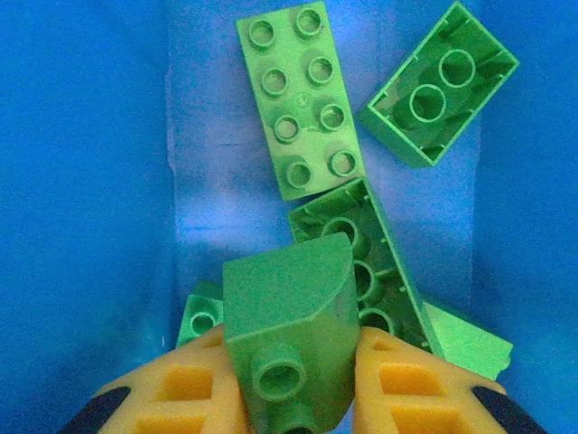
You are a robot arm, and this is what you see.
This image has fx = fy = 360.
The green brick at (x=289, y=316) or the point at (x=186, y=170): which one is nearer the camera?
Should be the green brick at (x=289, y=316).
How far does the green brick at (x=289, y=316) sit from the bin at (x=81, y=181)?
It comes to 0.055 m.
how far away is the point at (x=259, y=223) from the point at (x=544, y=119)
0.106 m or so.
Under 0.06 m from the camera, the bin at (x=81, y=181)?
no
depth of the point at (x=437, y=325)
Looks like 0.120 m.
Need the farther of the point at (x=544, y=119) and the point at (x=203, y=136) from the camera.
My answer is the point at (x=203, y=136).
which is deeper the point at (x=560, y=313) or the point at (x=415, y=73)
The point at (x=415, y=73), it's more distant.
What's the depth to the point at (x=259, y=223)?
0.143 m.
